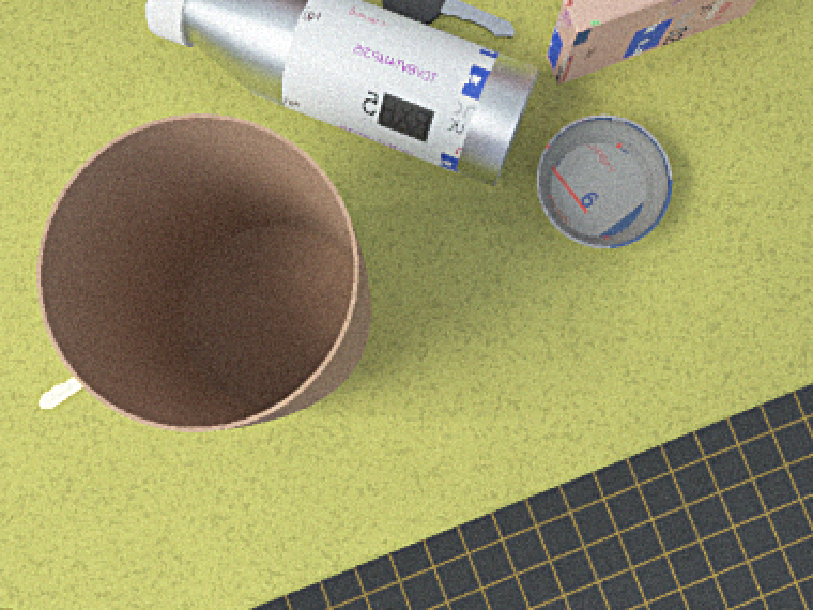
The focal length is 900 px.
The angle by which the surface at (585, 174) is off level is 0°.
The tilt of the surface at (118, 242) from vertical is 2°.
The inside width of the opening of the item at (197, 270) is 8.0 centimetres.
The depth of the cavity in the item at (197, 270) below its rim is 11.2 centimetres.
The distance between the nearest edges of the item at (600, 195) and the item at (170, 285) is 7.1 centimetres.
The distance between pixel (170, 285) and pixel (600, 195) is 16.5 centimetres.
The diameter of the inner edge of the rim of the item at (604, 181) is 4.9 centimetres.
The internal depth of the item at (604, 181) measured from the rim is 1.3 centimetres.
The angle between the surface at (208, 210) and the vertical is 4°.
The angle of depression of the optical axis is 83°.
